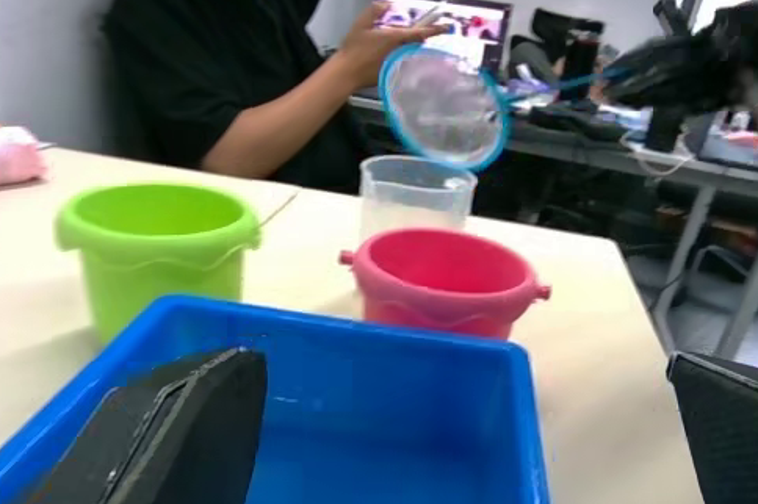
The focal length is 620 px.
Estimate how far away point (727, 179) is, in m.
1.24
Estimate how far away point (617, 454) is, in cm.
38.4
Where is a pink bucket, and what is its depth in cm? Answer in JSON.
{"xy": [415, 296], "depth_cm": 33.7}
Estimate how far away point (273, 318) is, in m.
0.32
